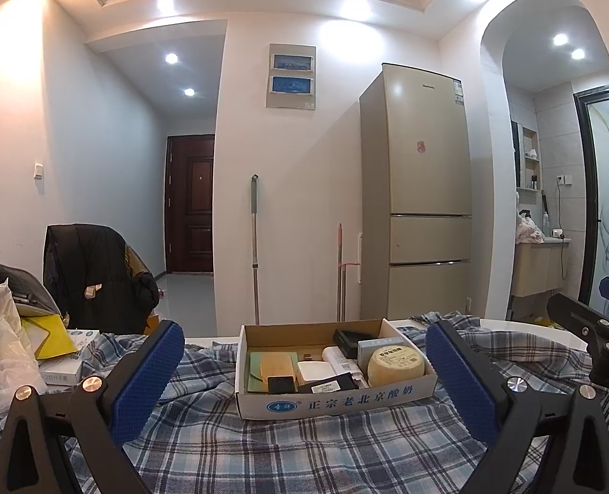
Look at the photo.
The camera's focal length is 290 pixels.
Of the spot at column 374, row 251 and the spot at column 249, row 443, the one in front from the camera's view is the spot at column 249, row 443.
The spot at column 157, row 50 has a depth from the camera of 6.4 ft.
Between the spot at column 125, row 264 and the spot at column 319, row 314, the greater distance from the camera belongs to the spot at column 319, row 314.
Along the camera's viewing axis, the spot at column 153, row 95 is 9.8 ft out.
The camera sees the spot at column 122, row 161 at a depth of 8.7 ft.
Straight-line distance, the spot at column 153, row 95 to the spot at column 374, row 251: 11.0 ft.
